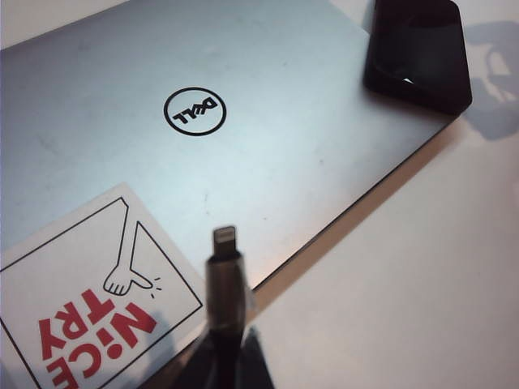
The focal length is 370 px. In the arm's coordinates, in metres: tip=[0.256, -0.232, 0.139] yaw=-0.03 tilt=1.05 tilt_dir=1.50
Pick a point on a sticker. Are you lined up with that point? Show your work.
Sticker: at (101, 296)
Spot straight below the gripper: (229, 377)
Offset right in the image ≈ -0.066 m
Offset up in the image ≈ 0.034 m
Image right, in the arm's axes = (cos(yaw), sin(yaw)) = (cos(-0.03), sin(-0.03)) = (1.000, -0.030)
Image up, in the arm's axes = (-sin(yaw), cos(yaw)) = (0.030, 1.000)
Move = offset right × image right + offset up × image up = -0.066 × (1.000, -0.030) + 0.034 × (0.030, 1.000) = (-0.065, 0.036) m
Goal = tip + move = (0.256, -0.232) + (-0.065, 0.036) = (0.191, -0.196) m
Length of the move = √((-0.065)² + 0.036²) = 0.074 m
Lined up (within 0.02 m)? 0.074 ≥ 0.02, so no
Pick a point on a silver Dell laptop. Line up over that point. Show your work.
Silver Dell laptop: at (229, 109)
Spot straight below the gripper: (229, 377)
Offset right in the image ≈ -0.012 m
Offset up in the image ≈ 0.162 m
Image right, in the arm's axes = (cos(yaw), sin(yaw)) = (cos(-0.03), sin(-0.03)) = (1.000, -0.030)
Image up, in the arm's axes = (-sin(yaw), cos(yaw)) = (0.030, 1.000)
Move = offset right × image right + offset up × image up = -0.012 × (1.000, -0.030) + 0.162 × (0.030, 1.000) = (-0.007, 0.162) m
Goal = tip + move = (0.256, -0.232) + (-0.007, 0.162) = (0.249, -0.070) m
Length of the move = √((-0.007)² + 0.162²) = 0.162 m
Lined up before the move (within 0.02 m)? 0.162 ≥ 0.02, so no
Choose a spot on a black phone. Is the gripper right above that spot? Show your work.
Black phone: at (417, 65)
Spot straight below the gripper: (229, 377)
Offset right in the image ≈ 0.126 m
Offset up in the image ≈ 0.216 m
Image right, in the arm's axes = (cos(yaw), sin(yaw)) = (cos(-0.03), sin(-0.03)) = (1.000, -0.030)
Image up, in the arm's axes = (-sin(yaw), cos(yaw)) = (0.030, 1.000)
Move = offset right × image right + offset up × image up = 0.126 × (1.000, -0.030) + 0.216 × (0.030, 1.000) = (0.132, 0.212) m
Goal = tip + move = (0.256, -0.232) + (0.132, 0.212) = (0.388, -0.020) m
Length of the move = √(0.132² + 0.212²) = 0.250 m
Lined up (within 0.02 m)? 0.250 ≥ 0.02, so no
